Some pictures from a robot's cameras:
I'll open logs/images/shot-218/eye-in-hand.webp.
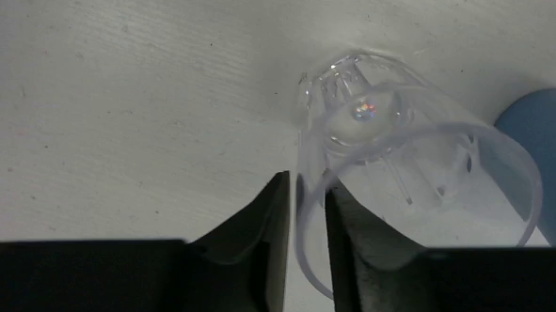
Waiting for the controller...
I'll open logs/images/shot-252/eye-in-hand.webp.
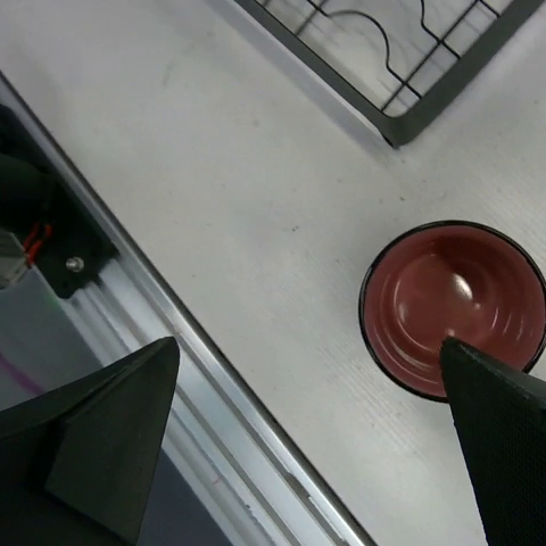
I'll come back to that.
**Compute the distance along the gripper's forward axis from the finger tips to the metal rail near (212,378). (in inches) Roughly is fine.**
About 4 in.

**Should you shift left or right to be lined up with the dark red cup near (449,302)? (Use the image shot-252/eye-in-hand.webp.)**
My answer: right.

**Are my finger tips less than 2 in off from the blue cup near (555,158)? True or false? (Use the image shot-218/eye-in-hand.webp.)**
False.

